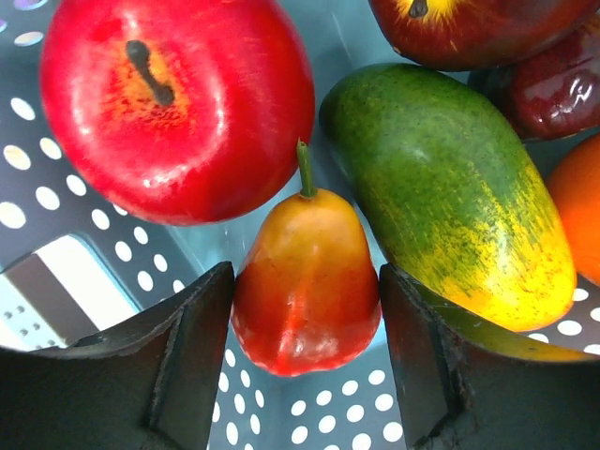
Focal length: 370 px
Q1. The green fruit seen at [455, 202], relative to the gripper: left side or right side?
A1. I'm going with right.

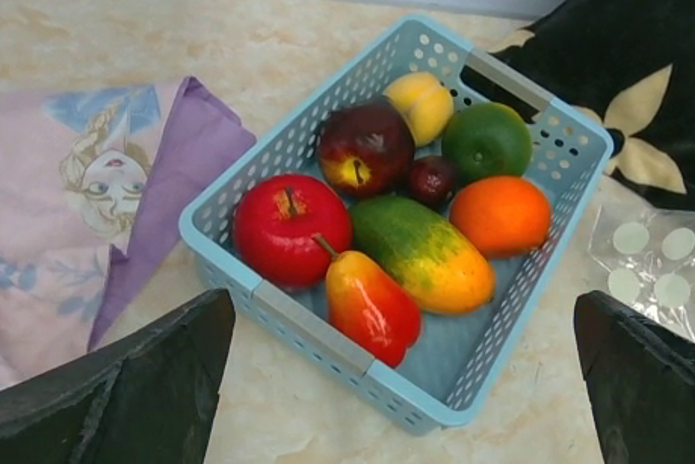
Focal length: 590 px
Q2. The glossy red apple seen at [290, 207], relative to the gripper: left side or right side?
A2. I'm going with left.

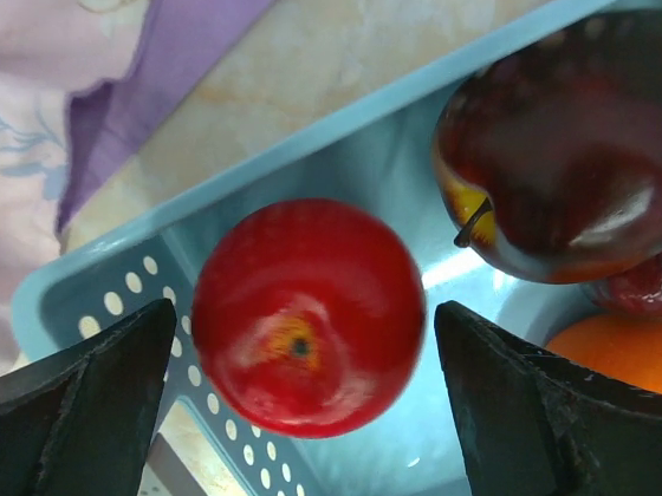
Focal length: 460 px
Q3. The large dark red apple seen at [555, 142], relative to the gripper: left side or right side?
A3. I'm going with right.

